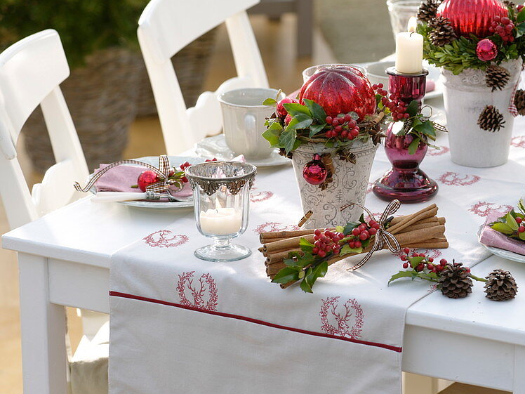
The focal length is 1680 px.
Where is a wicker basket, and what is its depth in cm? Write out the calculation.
Location: (93, 108)
Edge pixels: (39, 171), (140, 55)
Apparent size = sqrt((140 - 39)^2 + (171 - 55)^2) = 154 px
Physical size ≈ 34.8 cm
Distance = focal length * physical size / apparent size = 1680 * 34.8 / 154 = 379.6 cm
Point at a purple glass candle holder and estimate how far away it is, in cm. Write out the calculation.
Location: (399, 151)
Edge pixels: (406, 74), (406, 202)
Apparent size = 202 - 74 = 128 px
Physical size ≈ 16.2 cm
Distance = focal length * physical size / apparent size = 1680 * 16.2 / 128 = 212.6 cm
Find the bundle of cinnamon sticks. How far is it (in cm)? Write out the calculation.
Location: (399, 227)
Edge pixels: (260, 251), (444, 226)
Apparent size = sqrt((444 - 260)^2 + (251 - 226)^2) = 186 px
Physical size ≈ 21.6 cm
Distance = focal length * physical size / apparent size = 1680 * 21.6 / 186 = 195.1 cm
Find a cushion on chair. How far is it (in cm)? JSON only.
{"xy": [95, 381], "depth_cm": 217.2}
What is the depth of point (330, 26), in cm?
528.1
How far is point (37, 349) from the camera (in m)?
2.038
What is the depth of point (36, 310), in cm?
201.8
